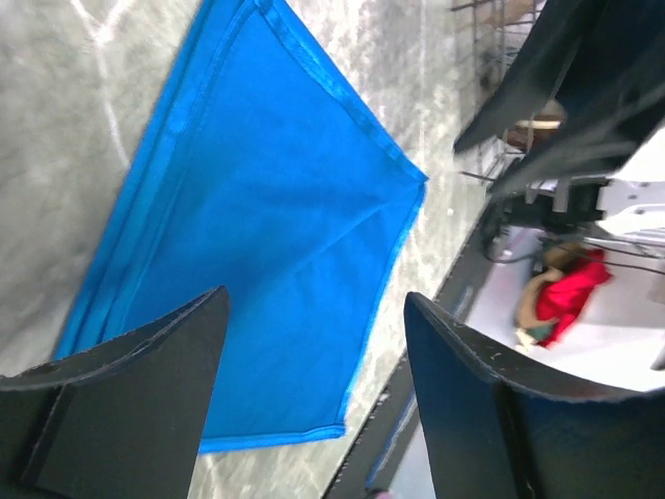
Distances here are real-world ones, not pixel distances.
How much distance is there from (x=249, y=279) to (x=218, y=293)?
92mm

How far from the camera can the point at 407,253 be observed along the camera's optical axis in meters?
0.41

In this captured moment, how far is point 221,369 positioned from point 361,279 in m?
0.14

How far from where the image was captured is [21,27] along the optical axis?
0.443ft

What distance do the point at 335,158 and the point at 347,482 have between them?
0.29 m

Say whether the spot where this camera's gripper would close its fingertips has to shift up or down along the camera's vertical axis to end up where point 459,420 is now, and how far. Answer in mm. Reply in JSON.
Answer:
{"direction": "down", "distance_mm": 18}

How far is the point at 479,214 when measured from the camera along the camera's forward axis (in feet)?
1.89

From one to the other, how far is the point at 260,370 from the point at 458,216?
349 millimetres

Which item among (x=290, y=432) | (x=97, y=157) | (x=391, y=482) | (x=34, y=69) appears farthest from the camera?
(x=391, y=482)

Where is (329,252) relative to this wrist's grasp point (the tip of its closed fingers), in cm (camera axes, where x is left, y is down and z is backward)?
(-0.5, -1.8, -14.4)

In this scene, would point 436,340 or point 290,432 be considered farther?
point 290,432

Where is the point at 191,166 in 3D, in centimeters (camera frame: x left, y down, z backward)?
(6.6, -4.0, -19.2)

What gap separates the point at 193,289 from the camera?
0.668ft

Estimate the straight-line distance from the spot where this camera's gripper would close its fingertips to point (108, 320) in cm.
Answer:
9.2

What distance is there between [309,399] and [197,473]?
0.306ft

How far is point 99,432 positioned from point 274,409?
0.21 m

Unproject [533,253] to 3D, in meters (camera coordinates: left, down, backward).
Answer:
(-0.453, 0.002, -0.906)

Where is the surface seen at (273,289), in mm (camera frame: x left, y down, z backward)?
(35, 23, -251)

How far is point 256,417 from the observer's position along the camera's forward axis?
255 millimetres

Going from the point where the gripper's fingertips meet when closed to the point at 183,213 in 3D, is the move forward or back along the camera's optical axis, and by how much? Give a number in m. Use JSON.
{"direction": "forward", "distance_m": 0.043}

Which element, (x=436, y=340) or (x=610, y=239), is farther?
(x=610, y=239)

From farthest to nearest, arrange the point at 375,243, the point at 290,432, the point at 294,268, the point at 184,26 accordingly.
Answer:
the point at 375,243, the point at 290,432, the point at 294,268, the point at 184,26

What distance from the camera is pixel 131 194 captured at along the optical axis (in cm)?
17.1

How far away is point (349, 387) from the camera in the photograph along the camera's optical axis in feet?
1.13

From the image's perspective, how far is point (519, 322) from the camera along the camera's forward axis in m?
0.93

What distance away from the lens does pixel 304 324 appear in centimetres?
28.3
